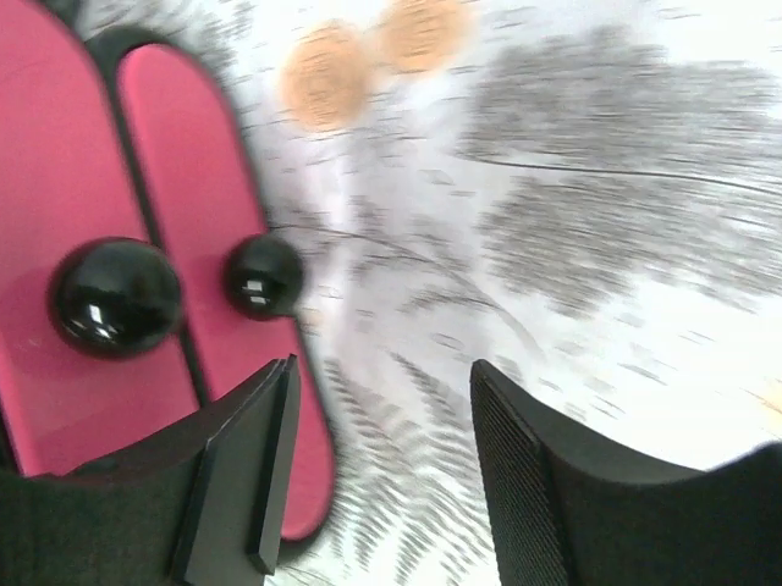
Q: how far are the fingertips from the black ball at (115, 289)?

7.1cm.

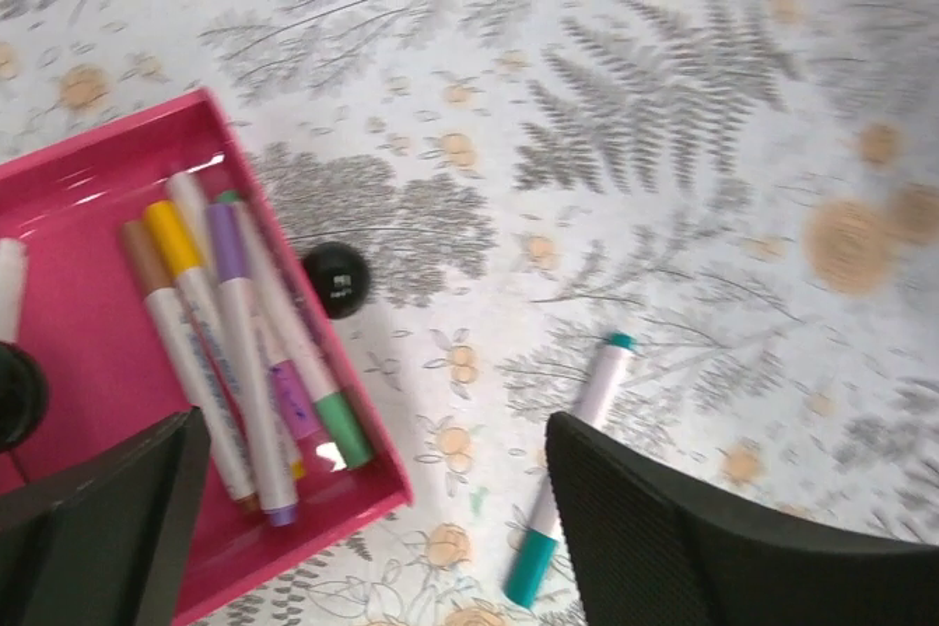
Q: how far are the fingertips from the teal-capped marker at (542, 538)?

13.7cm.

